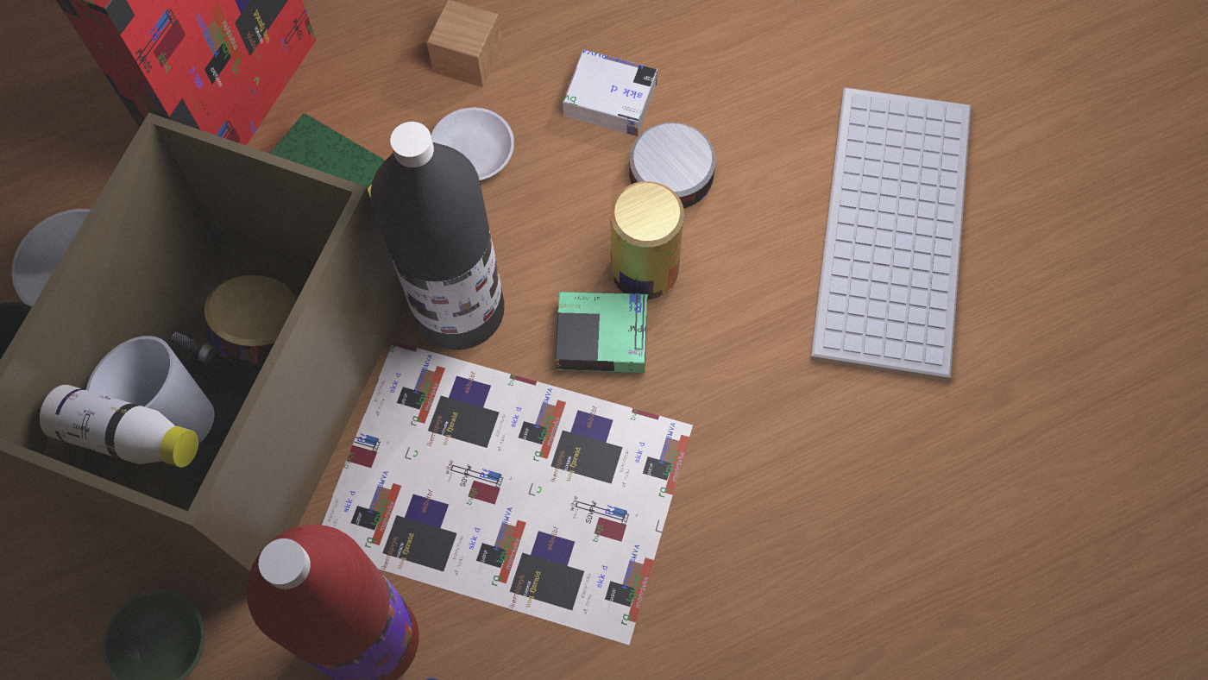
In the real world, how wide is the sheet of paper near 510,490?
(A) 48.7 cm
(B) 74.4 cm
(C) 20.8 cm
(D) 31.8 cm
C

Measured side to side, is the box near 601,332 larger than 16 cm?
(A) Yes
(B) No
B

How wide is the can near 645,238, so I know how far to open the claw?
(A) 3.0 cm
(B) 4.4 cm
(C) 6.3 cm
C

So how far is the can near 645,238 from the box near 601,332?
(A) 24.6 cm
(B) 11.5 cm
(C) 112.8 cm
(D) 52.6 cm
B

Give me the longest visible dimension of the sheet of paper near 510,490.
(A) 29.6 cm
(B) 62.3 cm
A

